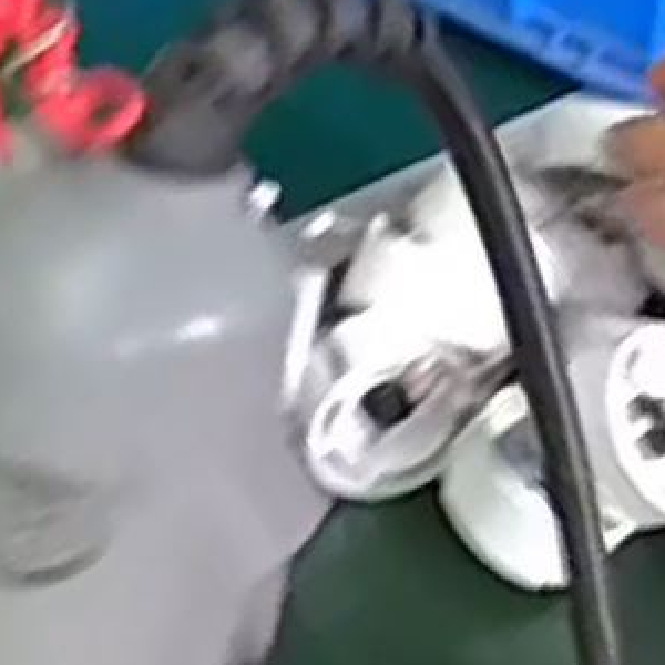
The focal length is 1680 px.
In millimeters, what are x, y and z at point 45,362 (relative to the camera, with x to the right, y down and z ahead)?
(-25, 3, 151)

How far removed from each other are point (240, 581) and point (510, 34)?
0.620m

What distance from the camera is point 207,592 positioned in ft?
0.510

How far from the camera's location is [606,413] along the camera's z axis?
466mm

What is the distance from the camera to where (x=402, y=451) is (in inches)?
20.46

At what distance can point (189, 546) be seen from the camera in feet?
0.505

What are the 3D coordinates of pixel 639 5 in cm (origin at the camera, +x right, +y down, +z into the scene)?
(13.0, -13.8, 70.1)

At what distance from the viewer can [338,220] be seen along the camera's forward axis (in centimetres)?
51.9

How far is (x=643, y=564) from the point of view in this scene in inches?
20.02

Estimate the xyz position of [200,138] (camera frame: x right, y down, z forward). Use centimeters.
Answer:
(-1.2, -1.7, 15.1)

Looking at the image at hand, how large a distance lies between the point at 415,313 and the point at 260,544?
347 mm

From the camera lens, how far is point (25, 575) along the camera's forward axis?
156 millimetres

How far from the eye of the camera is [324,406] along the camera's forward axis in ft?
1.652

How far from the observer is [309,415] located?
51.0 centimetres
